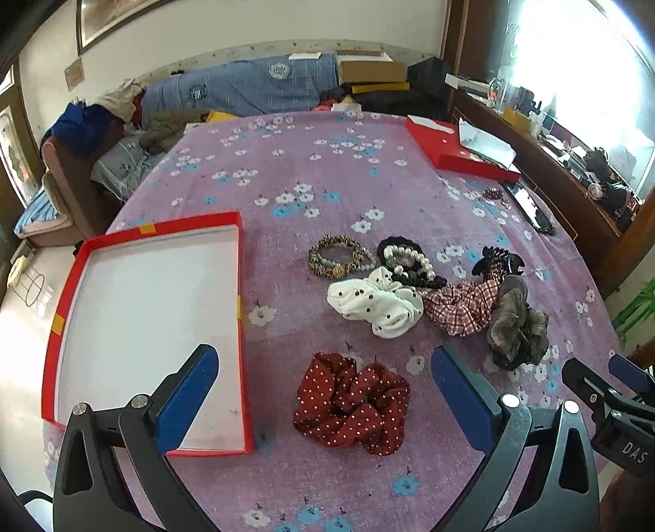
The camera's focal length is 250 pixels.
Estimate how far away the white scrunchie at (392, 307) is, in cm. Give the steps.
True size: about 6.7 cm
Edge pixels: (347, 280), (411, 327)
Size in the image = sqrt((411 - 347)^2 + (327 - 280)^2) = 79 px
Depth = focal length * true size / size in the image = 250 * 6.7 / 79 = 21.2 cm
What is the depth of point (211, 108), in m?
1.264
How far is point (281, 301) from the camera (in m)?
0.253
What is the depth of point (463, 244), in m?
0.313
